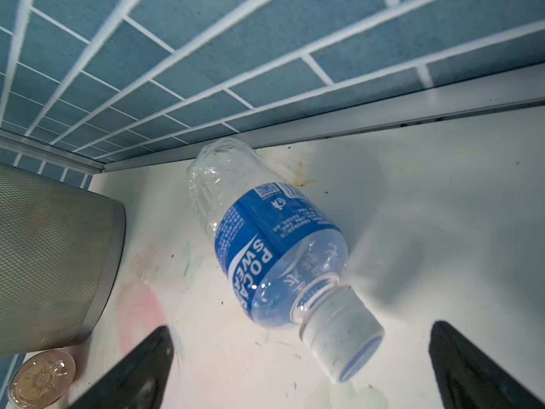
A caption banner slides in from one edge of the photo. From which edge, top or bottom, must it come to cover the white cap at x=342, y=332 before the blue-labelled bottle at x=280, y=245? bottom
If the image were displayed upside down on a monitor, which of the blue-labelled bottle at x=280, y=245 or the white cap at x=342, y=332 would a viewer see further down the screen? the blue-labelled bottle
